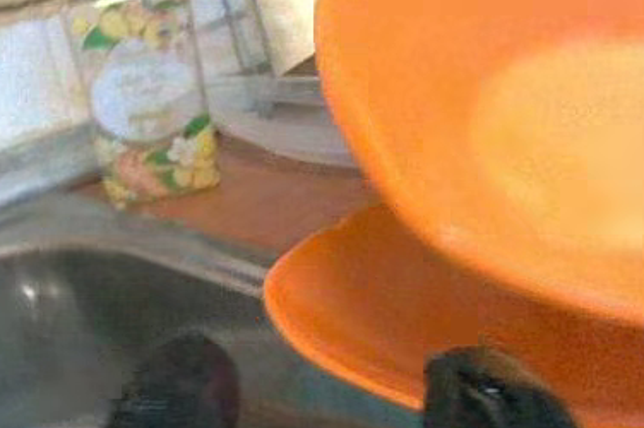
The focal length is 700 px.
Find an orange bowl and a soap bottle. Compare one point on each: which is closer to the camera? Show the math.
Orange bowl: pixel (564, 86), depth ≈ 23.4 cm
Soap bottle: pixel (131, 35), depth ≈ 39.1 cm
Compare the depths: 23.4 < 39.1
Answer: orange bowl
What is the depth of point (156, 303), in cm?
36.6
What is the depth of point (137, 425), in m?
0.075
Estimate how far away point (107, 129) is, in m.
0.413
